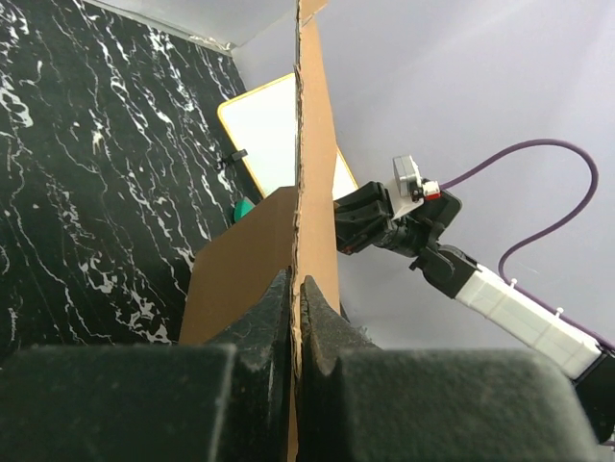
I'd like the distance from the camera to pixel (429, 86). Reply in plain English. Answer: In this image, the depth of pixel (429, 86) is roughly 76 centimeters.
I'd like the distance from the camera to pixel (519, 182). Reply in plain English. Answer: In this image, the depth of pixel (519, 182) is roughly 72 centimeters.
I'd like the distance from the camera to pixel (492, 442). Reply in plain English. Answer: In this image, the depth of pixel (492, 442) is roughly 3 centimeters.
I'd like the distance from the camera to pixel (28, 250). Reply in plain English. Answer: In this image, the depth of pixel (28, 250) is roughly 34 centimeters.
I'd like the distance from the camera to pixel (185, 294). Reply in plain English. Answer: In this image, the depth of pixel (185, 294) is roughly 49 centimeters.
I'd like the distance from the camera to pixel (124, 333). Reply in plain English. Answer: In this image, the depth of pixel (124, 333) is roughly 39 centimeters.
